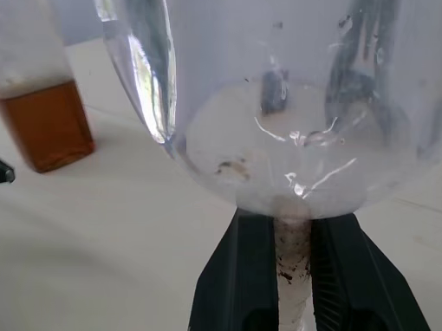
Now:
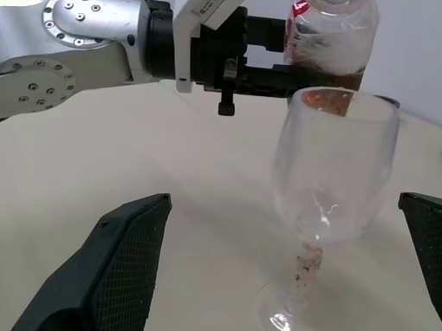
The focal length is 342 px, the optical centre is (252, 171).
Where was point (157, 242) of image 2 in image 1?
on the gripper
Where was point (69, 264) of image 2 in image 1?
on the gripper
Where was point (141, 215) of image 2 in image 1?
on the gripper
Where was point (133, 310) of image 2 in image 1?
on the gripper
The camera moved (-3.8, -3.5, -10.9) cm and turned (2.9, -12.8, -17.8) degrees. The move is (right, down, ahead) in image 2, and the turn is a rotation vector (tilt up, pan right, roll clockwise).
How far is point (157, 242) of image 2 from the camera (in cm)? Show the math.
Match in image 1: it moves with the camera, so can't triangulate
Depth by eye ≈ 9.1 cm
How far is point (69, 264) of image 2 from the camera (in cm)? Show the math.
Match in image 1: it moves with the camera, so can't triangulate
Depth by eye ≈ 6.4 cm
